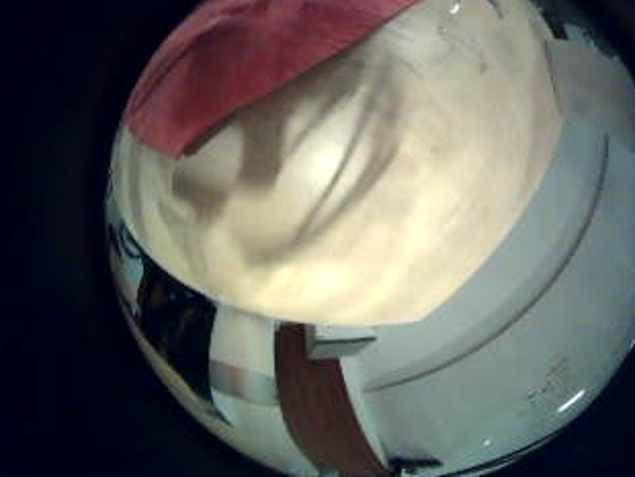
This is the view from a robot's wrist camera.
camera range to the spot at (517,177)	7 cm
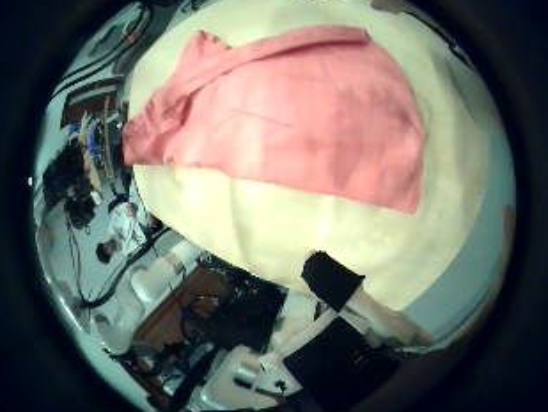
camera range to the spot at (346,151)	15 cm
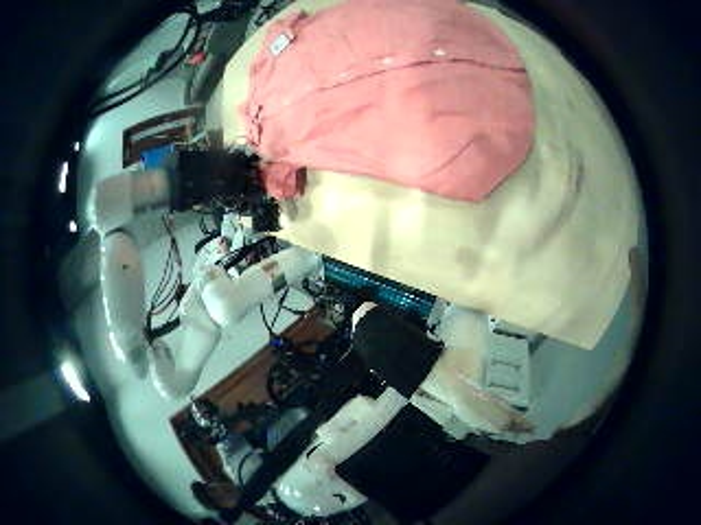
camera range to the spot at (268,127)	32 cm
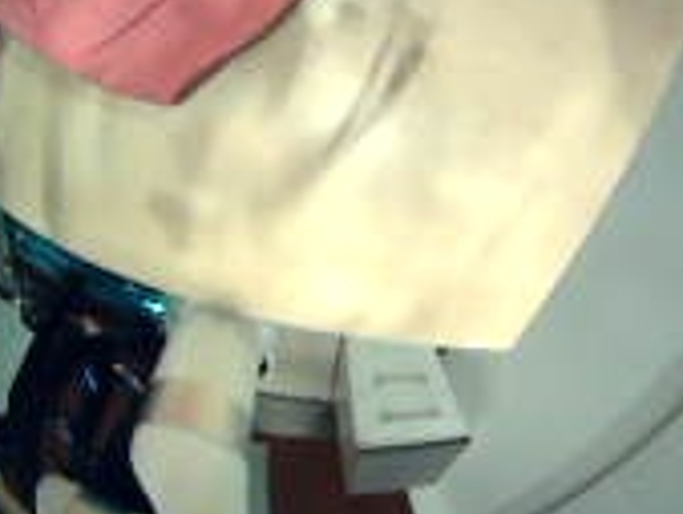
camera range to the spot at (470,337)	33 cm
